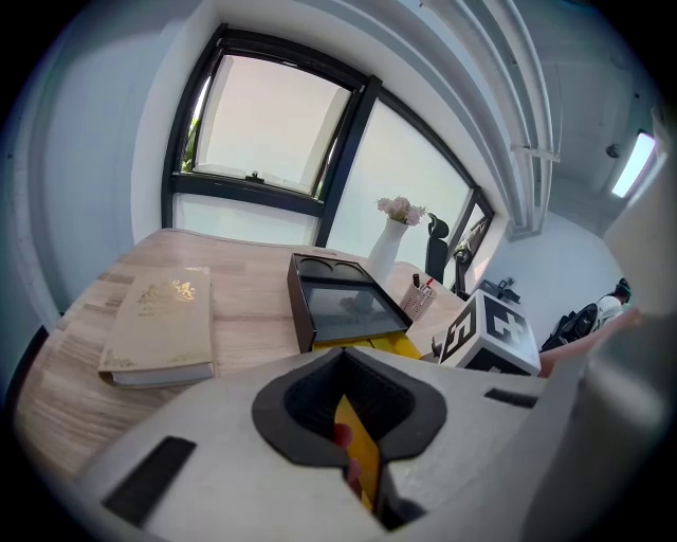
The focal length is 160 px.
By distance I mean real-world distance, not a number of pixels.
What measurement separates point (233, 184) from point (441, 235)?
1.454 metres

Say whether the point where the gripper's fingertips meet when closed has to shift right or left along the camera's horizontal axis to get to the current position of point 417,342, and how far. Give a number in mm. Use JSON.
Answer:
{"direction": "right", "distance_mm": 184}

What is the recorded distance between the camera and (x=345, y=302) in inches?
12.29

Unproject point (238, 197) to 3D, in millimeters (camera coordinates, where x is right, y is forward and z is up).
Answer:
(-542, 726, 388)

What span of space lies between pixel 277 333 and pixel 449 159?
186.1cm

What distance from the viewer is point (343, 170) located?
2.757 feet

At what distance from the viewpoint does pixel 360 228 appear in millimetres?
1178

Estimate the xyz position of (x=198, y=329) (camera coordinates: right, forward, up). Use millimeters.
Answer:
(-187, 162, -79)

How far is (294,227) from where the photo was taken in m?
0.971

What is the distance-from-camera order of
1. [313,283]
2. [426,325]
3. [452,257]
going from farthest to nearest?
[452,257]
[426,325]
[313,283]

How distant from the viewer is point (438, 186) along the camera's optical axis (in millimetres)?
1301

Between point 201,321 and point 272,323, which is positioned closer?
point 201,321

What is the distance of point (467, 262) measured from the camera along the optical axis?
135.2 cm

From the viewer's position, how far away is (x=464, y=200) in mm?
1566

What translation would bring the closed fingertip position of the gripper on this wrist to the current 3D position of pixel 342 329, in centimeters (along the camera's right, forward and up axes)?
(-0.5, 13.3, -4.1)

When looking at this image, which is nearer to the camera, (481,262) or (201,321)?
(201,321)

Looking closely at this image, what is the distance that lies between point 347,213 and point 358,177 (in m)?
0.256

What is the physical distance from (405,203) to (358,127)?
675 mm

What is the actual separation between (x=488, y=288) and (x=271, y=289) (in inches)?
134.76

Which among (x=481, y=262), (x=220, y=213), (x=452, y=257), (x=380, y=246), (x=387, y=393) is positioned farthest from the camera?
(x=481, y=262)

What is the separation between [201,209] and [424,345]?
1.149 m

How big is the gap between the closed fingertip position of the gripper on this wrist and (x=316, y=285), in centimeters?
23.1

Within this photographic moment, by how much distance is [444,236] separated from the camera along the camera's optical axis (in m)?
1.183

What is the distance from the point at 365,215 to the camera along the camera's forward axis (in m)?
1.147

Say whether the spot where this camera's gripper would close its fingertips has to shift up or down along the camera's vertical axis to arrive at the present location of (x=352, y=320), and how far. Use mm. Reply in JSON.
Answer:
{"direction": "down", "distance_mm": 34}

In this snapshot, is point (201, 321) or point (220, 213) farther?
point (220, 213)

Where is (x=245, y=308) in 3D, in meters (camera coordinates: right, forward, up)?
(-0.188, 0.287, -0.077)
